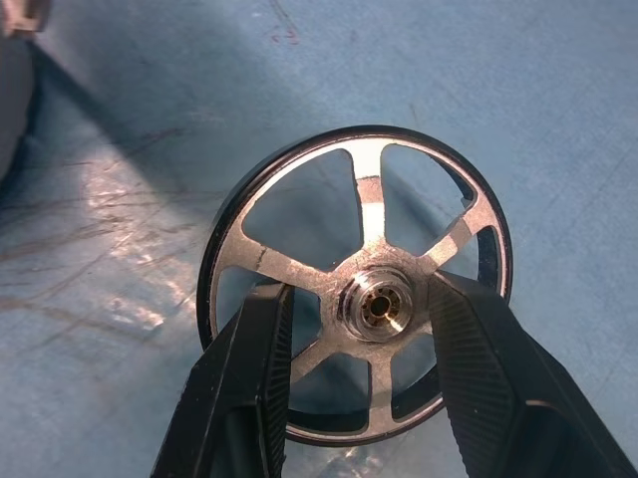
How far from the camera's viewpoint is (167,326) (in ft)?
0.379

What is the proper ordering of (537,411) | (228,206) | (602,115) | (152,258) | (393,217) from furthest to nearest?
(602,115) > (393,217) > (152,258) > (228,206) > (537,411)

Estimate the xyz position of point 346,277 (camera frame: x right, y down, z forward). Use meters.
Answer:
(0.007, 0.008, 0.090)

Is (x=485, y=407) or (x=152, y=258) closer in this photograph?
(x=485, y=407)

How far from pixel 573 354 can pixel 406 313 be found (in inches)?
3.74

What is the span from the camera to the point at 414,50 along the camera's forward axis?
15.5 centimetres

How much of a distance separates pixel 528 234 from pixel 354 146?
0.100 m

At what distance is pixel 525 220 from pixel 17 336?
0.565 ft

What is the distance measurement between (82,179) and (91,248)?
2.2 centimetres

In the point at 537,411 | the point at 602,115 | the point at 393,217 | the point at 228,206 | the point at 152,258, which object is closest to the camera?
the point at 537,411

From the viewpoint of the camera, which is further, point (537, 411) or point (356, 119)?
point (356, 119)

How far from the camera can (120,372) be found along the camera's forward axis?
110mm

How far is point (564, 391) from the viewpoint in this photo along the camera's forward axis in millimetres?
60

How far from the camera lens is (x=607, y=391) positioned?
145 mm

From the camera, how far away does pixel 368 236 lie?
3.55 inches

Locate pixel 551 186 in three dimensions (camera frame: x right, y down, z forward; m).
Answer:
(0.096, -0.022, 0.158)

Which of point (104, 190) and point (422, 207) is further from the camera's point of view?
point (422, 207)

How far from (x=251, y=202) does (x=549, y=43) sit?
0.169 m

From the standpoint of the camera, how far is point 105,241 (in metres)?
0.117

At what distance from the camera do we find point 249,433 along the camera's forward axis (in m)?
0.061

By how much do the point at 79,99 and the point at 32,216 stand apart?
1.56 inches

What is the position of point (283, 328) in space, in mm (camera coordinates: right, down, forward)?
(-6, 17, 76)

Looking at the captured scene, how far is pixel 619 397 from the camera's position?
0.479ft
